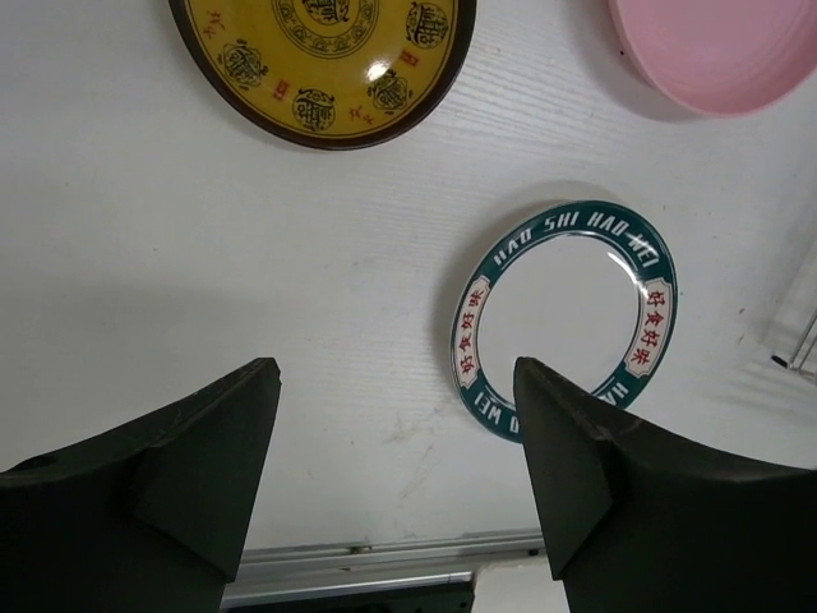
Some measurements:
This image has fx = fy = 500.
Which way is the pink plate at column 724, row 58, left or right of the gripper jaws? right
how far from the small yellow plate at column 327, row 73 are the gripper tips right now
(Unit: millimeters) about 184 millimeters
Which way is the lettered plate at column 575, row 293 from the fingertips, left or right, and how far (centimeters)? right 12.1 centimeters
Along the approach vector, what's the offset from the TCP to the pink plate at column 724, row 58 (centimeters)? about 25.8 centimeters
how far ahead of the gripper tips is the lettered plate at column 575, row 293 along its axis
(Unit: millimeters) about 150 millimeters
